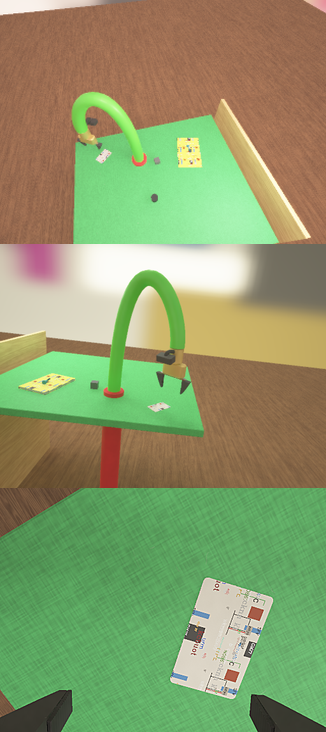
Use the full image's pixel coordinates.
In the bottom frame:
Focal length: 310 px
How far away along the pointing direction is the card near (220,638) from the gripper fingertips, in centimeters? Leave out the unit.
9.0

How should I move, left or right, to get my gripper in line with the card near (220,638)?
right

